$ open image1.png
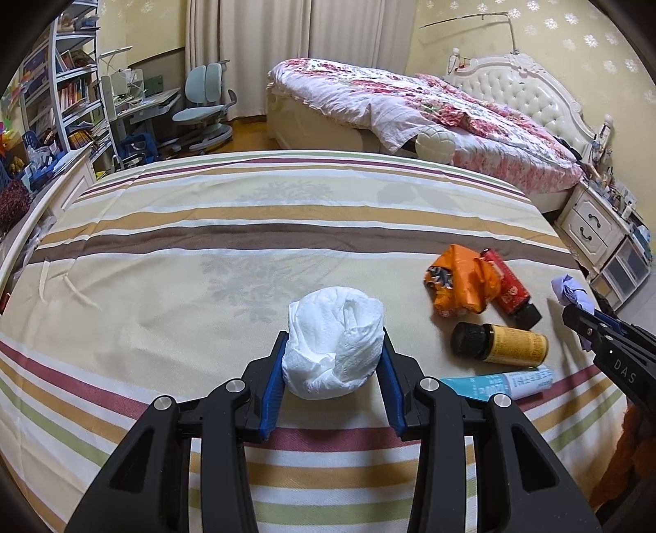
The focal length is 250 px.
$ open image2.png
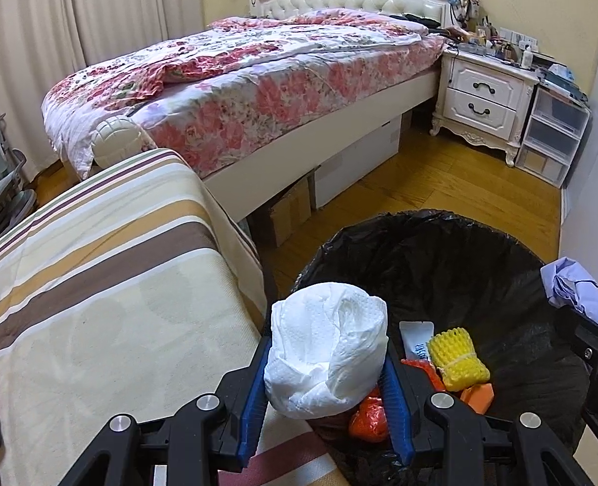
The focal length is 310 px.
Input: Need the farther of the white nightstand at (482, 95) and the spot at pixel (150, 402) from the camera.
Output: the white nightstand at (482, 95)
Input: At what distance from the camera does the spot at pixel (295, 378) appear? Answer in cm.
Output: 9 centimeters
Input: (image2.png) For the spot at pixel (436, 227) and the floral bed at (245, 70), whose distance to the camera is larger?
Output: the floral bed at (245, 70)
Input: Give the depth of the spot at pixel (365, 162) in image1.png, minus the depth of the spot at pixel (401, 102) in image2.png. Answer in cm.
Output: -93 centimeters
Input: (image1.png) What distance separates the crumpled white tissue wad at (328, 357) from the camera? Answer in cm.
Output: 9 centimeters
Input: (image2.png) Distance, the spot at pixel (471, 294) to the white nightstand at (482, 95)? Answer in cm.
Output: 150 centimeters
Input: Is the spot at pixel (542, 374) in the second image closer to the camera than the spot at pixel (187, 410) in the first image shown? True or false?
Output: false
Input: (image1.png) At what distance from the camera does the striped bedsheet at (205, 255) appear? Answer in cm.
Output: 18 centimeters
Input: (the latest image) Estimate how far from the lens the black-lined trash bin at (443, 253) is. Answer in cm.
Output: 30 centimeters
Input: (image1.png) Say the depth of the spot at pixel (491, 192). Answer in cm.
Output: 29 centimeters
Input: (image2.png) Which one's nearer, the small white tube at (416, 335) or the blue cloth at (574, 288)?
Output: the blue cloth
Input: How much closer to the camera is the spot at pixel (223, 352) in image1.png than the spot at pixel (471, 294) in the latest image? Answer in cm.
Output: 17 centimeters
